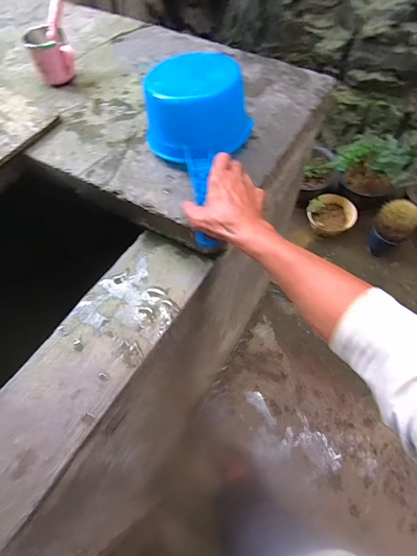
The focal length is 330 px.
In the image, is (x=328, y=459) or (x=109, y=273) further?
(x=328, y=459)

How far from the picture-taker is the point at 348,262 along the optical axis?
1704 millimetres

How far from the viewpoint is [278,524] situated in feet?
3.678

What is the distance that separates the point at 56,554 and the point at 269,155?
690mm

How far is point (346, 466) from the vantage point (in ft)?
3.917

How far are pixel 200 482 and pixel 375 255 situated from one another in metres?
1.303

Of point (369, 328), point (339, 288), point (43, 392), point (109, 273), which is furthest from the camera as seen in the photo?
point (109, 273)

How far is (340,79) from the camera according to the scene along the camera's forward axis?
1658mm

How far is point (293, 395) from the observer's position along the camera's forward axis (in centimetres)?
134.3

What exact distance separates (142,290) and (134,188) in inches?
6.70

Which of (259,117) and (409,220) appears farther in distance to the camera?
(409,220)

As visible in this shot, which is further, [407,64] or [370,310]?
[407,64]

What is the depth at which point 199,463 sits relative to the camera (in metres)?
1.209

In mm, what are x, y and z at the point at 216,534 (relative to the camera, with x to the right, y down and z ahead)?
(28, 907, 1132)

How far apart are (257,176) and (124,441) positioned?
0.526 meters

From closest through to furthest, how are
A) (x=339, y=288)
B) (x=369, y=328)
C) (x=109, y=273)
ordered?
1. (x=369, y=328)
2. (x=339, y=288)
3. (x=109, y=273)

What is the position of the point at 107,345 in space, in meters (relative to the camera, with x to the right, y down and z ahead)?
(-0.151, 0.101, 0.483)

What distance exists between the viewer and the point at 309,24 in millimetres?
1543

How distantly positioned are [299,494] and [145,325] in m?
1.034

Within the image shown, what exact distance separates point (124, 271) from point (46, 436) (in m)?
0.267

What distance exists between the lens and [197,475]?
1.198 meters

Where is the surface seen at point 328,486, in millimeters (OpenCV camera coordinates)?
(426, 747, 1158)

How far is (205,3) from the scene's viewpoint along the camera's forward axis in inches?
68.00
